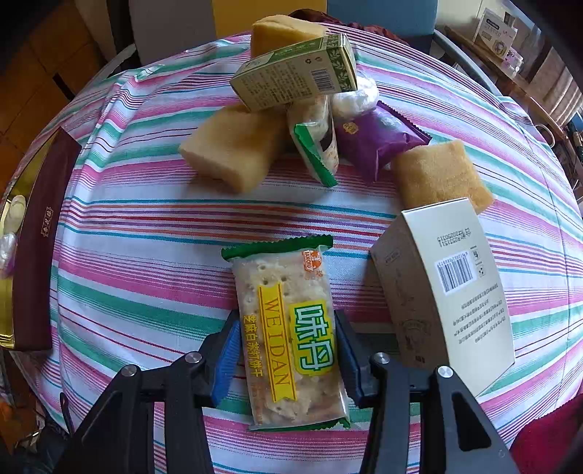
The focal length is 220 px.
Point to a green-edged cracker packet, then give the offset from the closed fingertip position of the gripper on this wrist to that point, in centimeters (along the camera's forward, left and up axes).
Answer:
(288, 328), offset (-2.7, 0.0, 0.1)

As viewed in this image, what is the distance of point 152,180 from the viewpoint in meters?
0.153

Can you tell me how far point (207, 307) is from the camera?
0.125 meters

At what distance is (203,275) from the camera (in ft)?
0.429

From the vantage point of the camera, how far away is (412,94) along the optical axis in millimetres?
178

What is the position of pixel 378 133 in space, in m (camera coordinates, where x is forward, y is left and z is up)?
(0.130, -0.064, 0.084)

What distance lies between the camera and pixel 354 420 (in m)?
0.102

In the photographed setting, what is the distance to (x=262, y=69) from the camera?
0.305 feet

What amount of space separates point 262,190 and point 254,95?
0.065 meters

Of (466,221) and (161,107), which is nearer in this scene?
(466,221)

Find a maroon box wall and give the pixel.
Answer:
(35, 237)

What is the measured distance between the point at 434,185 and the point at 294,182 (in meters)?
0.095

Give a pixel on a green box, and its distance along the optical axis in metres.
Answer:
(295, 73), 0.092 metres

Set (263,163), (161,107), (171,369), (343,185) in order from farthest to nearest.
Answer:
(161,107) > (343,185) > (263,163) > (171,369)

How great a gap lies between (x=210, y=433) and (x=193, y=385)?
7.8 cm

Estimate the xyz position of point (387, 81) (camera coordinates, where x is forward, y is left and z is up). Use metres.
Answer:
(0.184, -0.118, 0.203)

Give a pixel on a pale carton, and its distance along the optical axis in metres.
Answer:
(448, 292), 0.075 metres

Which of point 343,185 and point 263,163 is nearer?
point 263,163

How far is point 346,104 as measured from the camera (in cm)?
13.4

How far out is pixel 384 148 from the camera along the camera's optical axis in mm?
130

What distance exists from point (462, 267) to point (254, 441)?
0.147 metres
